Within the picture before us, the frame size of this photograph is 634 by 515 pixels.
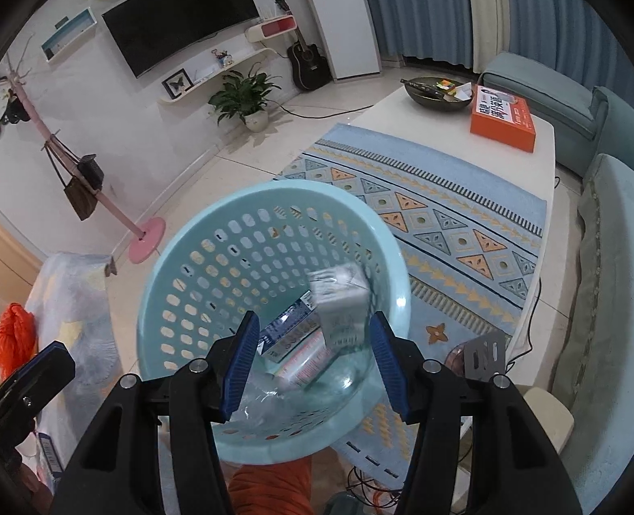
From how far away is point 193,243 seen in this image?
0.269 metres

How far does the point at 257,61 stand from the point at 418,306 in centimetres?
210.5

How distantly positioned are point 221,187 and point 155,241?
539 mm

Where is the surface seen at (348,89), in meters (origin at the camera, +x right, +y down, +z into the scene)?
(0.271, -1.446, 1.788)

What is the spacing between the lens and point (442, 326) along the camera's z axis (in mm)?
364

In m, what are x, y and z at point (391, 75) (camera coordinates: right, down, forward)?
(0.702, -1.705, 1.810)

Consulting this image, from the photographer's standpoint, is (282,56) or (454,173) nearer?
(454,173)

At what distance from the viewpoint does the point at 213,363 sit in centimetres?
7.6

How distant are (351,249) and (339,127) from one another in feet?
2.112

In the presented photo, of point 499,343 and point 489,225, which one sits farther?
point 489,225

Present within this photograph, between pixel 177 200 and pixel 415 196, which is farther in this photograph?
pixel 177 200

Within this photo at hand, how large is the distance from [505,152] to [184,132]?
1842 mm

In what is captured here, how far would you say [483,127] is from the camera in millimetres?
548

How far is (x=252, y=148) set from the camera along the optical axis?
158.6cm

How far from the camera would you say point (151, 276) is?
238mm

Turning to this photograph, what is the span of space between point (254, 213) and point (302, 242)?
70 millimetres

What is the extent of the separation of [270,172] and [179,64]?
108.5 cm

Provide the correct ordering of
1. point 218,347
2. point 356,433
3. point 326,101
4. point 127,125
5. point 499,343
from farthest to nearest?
point 326,101, point 127,125, point 356,433, point 499,343, point 218,347

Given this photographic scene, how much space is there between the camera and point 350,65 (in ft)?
5.854

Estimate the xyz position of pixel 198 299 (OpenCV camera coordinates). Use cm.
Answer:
(-15.1, 5.4, 29.2)

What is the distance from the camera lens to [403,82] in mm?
703

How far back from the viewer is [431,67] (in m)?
1.729

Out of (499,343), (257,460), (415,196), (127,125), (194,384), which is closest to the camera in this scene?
(194,384)
